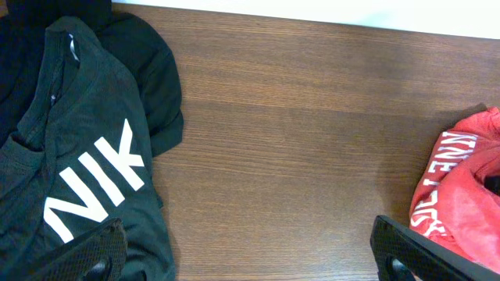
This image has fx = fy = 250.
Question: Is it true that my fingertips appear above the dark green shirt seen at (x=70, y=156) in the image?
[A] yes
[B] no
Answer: [B]

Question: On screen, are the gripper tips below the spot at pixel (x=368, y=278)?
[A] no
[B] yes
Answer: [A]

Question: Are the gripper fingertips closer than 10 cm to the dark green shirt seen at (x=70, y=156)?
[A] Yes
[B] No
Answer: [B]

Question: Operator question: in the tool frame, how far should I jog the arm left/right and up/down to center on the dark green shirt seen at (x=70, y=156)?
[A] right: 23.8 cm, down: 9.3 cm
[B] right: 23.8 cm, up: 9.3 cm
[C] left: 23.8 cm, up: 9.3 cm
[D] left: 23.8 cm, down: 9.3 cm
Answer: [D]

